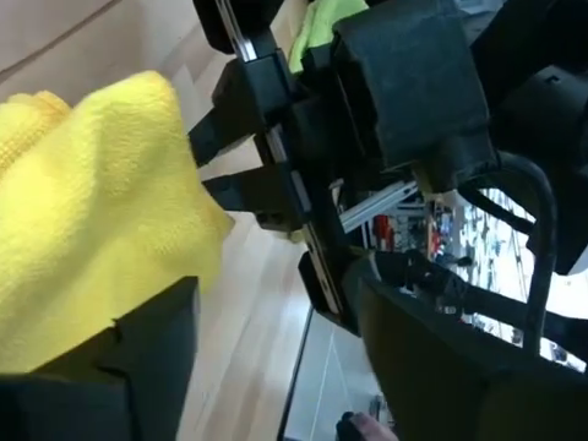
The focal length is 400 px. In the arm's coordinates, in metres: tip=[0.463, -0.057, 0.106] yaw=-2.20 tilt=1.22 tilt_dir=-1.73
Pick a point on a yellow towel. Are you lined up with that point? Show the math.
Yellow towel: pixel (61, 218)
Where the gripper would land if lowered vertically: (44, 286)
Gap right in the picture ≈ -0.022 m (measured in the arm's xy plane; from this camera angle, the point appears right of the landing spot)
Gap up in the picture ≈ 0.021 m
Picture right, in the arm's axes = (cos(yaw), sin(yaw)) = (cos(-2.20), sin(-2.20)) = (-0.589, -0.808)
Picture up, in the arm's axes = (-sin(yaw), cos(yaw)) = (0.808, -0.589)
Move = gap right × picture right + gap up × picture up = -0.022 × (-0.589, -0.808) + 0.021 × (0.808, -0.589) = (0.030, 0.005) m
Target = tip + move = (0.463, -0.057) + (0.030, 0.005) = (0.493, -0.052) m
Length of the move = √(0.030² + 0.005²) = 0.030 m
Lined up (within 0.02 m)? 0.030 ≥ 0.02, so no
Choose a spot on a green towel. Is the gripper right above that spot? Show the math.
Green towel: pixel (315, 26)
Where the gripper would land if lowered vertically: (44, 286)
Gap right in the picture ≈ 0.283 m
Gap up in the picture ≈ 0.252 m
Picture right, in the arm's axes = (cos(yaw), sin(yaw)) = (cos(-2.20), sin(-2.20)) = (-0.589, -0.808)
Picture up, in the arm's axes = (-sin(yaw), cos(yaw)) = (0.808, -0.589)
Move = gap right × picture right + gap up × picture up = 0.283 × (-0.589, -0.808) + 0.252 × (0.808, -0.589) = (0.037, -0.377) m
Target = tip + move = (0.463, -0.057) + (0.037, -0.377) = (0.500, -0.434) m
Length of the move = √(0.037² + (-0.377)²) = 0.379 m
Lined up (within 0.02 m)? 0.379 ≥ 0.02, so no
